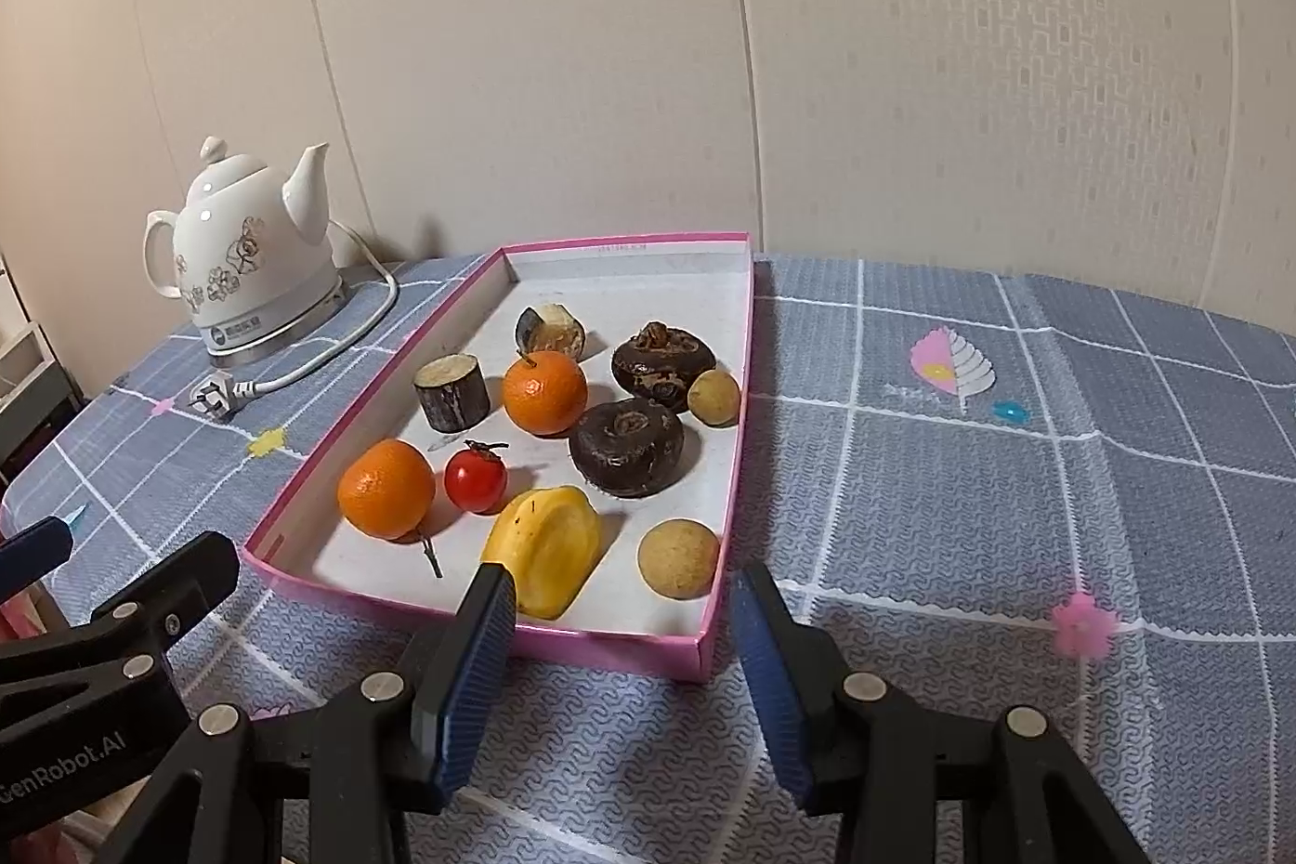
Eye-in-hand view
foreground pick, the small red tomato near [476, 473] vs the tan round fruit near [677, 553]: the tan round fruit
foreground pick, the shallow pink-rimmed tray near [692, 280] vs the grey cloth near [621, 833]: the grey cloth
